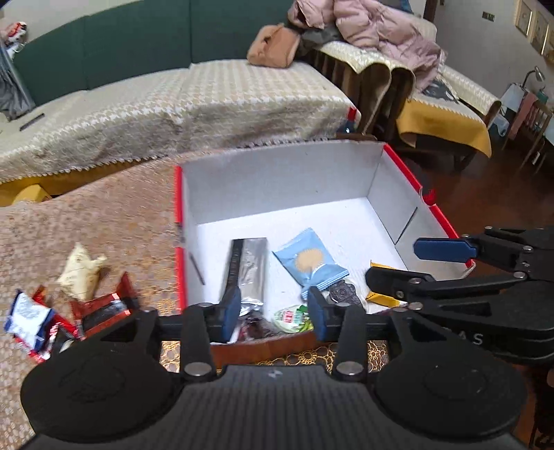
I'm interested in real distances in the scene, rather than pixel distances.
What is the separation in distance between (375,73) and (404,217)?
0.82 meters

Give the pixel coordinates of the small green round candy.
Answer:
[290, 314]

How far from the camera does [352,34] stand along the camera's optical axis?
2.812 feet

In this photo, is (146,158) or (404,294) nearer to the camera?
(404,294)

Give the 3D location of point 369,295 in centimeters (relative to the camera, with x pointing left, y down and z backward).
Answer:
(-11.2, 7.6, -28.7)

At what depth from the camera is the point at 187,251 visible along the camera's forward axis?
0.22 m

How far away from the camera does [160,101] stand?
76.5 cm

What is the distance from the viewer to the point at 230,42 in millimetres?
1070

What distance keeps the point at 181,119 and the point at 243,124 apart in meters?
0.22

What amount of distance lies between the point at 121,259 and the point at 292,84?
0.87 m

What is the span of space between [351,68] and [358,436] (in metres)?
1.03

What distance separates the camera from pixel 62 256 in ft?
0.98

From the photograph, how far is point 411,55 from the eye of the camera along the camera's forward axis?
0.87m

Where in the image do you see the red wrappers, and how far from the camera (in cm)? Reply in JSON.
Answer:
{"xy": [100, 308], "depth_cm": 21.8}

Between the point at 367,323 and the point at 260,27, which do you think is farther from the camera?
the point at 260,27

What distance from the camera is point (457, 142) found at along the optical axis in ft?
3.53

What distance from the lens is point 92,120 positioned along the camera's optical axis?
0.70m

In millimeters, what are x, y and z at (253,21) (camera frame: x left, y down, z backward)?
(107, -1080, -1009)

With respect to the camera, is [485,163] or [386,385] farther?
[485,163]
